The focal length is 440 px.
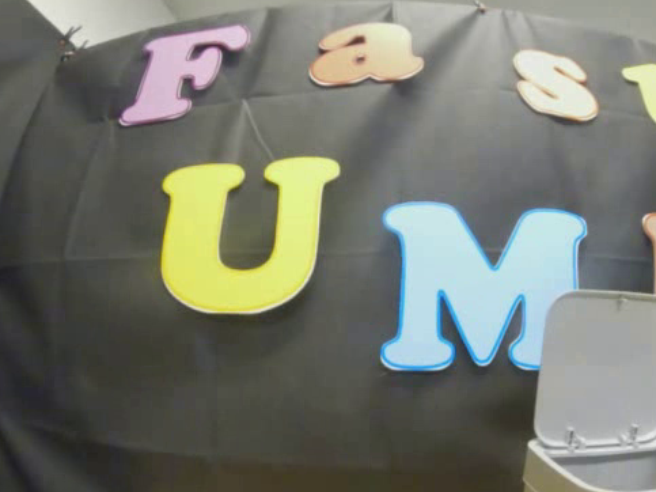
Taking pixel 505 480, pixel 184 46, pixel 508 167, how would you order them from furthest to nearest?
pixel 184 46 → pixel 508 167 → pixel 505 480

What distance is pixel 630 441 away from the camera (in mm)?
408

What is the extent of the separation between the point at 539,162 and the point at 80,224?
979mm

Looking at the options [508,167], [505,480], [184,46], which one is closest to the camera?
[505,480]

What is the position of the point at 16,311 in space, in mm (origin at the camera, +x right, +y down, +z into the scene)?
(-730, 118, 821)

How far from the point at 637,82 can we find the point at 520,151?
49.2cm

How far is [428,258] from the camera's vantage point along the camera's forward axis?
0.75 meters

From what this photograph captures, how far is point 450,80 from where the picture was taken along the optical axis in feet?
2.88

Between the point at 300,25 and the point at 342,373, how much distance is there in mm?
960

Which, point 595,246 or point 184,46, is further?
point 184,46

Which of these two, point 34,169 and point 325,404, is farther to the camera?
point 34,169

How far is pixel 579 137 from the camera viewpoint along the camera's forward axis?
81.6 centimetres

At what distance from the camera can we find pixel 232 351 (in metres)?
0.74

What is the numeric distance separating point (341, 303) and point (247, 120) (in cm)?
49.8

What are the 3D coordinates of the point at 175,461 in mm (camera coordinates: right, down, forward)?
(-306, 447, 700)

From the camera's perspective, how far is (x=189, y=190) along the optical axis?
83.8cm

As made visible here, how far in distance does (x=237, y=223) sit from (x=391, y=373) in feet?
1.41

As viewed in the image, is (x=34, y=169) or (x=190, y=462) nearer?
(x=190, y=462)

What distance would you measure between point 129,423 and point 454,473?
2.092 ft

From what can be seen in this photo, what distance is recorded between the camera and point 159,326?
766 millimetres

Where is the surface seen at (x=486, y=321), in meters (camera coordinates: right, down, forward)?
(0.278, 0.142, 0.712)

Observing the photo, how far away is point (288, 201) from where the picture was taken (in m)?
0.81

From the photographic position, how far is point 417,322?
720mm
